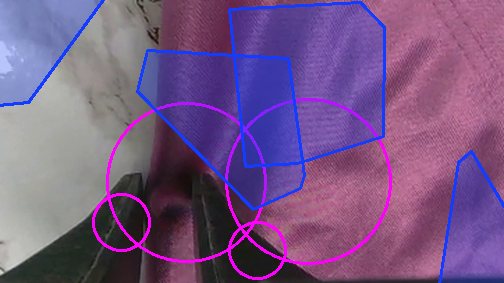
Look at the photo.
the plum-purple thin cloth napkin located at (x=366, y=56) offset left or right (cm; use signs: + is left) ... -5.3
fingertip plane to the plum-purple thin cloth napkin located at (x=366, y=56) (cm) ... 2.3
